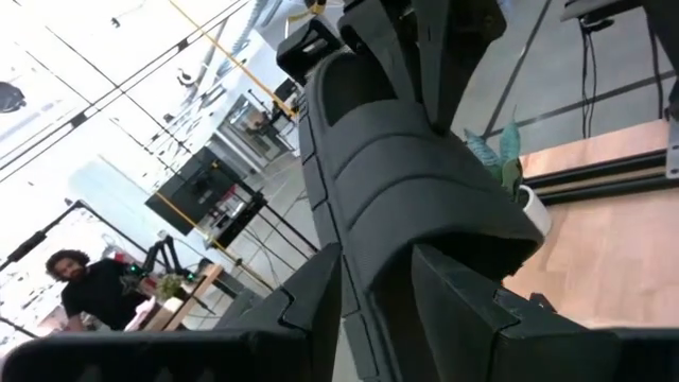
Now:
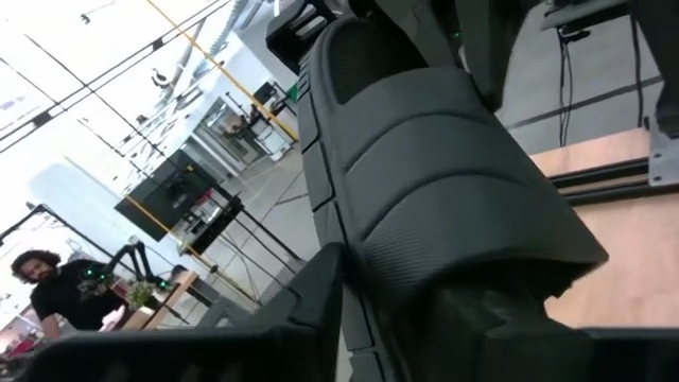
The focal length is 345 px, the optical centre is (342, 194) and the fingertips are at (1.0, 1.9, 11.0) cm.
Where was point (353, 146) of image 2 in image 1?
[340, 159]
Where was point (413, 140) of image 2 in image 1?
[382, 154]
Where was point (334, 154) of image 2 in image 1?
[326, 165]
